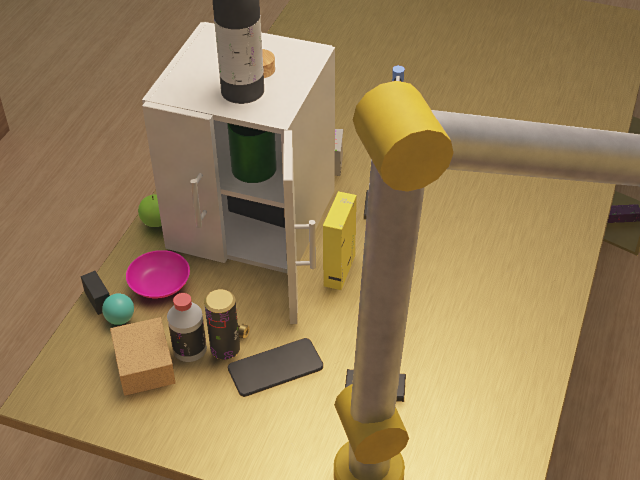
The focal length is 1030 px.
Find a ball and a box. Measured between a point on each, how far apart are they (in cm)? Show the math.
Ball: at (118, 309), depth: about 184.2 cm
Box: at (339, 240), depth: about 184.3 cm
Difference in the image plane: about 41.5 cm
Depth difference = 184.3 - 184.2 = 0.1 cm
Straight-line distance = sqrt(difference in the image plane^2 + depth difference^2) = sqrt(41.5^2 + 0.1^2) = 41.5 cm
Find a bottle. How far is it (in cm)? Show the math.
Location: (186, 329)
Edges: (169, 330), (203, 324)
Apparent size = sqrt((203 - 169)^2 + (330 - 324)^2) = 35 px
True size: about 6.0 cm
Depth = focal length * true size / apparent size = 1030 * 6.0 / 35 = 176.6 cm
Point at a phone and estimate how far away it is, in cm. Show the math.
Location: (275, 367)
Edges: (233, 381), (316, 352)
Apparent size = sqrt((316 - 233)^2 + (381 - 352)^2) = 88 px
True size: about 15.6 cm
Depth = focal length * true size / apparent size = 1030 * 15.6 / 88 = 182.6 cm
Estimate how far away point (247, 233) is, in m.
2.030
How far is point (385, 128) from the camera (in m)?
1.123
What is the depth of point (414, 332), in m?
1.861
